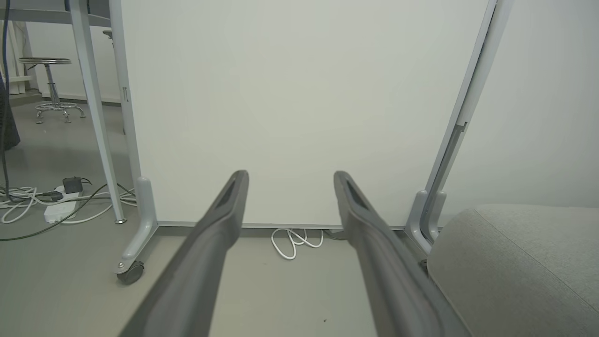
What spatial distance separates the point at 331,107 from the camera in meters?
0.674

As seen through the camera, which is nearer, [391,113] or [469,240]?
[469,240]

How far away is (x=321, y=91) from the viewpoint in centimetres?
65.4

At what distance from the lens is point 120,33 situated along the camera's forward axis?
54.4cm

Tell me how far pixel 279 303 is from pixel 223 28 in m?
0.742

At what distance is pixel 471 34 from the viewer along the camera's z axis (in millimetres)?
629

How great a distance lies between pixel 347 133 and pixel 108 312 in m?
0.802

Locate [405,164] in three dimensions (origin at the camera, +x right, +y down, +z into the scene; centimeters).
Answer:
(36.0, 0.7, 77.9)

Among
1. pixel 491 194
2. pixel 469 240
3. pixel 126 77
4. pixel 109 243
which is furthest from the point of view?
pixel 491 194

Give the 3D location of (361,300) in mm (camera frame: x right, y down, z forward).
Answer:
(179, 405, 658)

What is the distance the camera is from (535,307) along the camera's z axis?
36.1 centimetres

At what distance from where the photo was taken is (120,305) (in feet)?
1.859

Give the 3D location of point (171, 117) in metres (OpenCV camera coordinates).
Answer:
(-0.364, -0.126, 0.638)

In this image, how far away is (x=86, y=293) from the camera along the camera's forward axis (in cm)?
58.1

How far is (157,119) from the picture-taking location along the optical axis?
63.7cm

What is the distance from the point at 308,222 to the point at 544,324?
615 millimetres

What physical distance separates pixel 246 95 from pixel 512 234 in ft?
2.302

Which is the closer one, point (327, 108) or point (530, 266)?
point (530, 266)

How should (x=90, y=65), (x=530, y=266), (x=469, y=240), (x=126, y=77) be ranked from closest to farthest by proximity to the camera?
(x=530, y=266), (x=469, y=240), (x=126, y=77), (x=90, y=65)

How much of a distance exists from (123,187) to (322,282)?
101.3 centimetres

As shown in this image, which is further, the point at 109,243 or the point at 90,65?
the point at 109,243

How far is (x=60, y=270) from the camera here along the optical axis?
2.065ft

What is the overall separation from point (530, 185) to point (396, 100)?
70.2 cm
